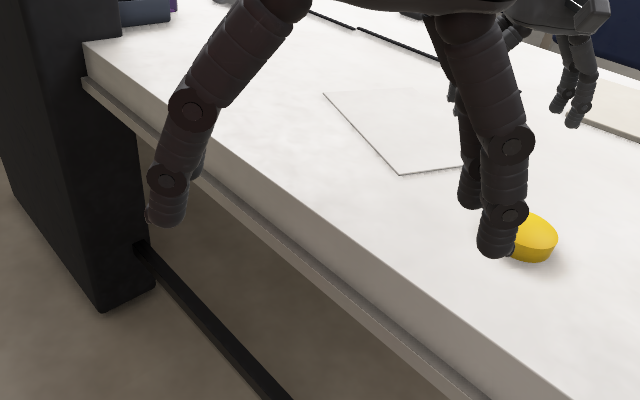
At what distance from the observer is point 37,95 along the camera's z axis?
94.2 centimetres

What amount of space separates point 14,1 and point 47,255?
0.908 m

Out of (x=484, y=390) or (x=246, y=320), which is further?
(x=246, y=320)

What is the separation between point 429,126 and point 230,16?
0.676 metres

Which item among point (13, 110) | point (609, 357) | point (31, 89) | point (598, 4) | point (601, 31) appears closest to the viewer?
point (598, 4)

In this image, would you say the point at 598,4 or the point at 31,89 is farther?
the point at 31,89

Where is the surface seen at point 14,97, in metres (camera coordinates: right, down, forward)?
(-0.737, -0.247, 1.098)

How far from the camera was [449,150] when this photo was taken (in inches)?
28.41

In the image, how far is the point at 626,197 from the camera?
0.679m

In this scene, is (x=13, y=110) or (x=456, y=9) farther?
(x=13, y=110)

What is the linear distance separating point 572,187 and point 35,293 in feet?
4.680

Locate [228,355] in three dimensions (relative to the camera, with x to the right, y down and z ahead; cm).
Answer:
(-20.8, 35.3, 103.4)

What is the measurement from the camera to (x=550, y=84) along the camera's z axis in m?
1.047

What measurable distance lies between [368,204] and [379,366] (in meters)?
0.857

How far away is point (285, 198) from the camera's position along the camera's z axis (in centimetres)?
59.4

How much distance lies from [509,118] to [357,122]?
0.608 meters

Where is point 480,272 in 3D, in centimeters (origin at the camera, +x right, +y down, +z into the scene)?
(17.9, 8.1, 50.8)

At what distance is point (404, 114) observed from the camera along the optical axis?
810mm

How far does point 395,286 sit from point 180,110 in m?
0.388

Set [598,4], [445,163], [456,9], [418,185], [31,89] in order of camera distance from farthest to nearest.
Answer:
[31,89], [445,163], [418,185], [598,4], [456,9]

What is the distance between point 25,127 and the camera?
112.9cm

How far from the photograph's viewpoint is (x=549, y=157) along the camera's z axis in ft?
2.470

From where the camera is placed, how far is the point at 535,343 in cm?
43.7
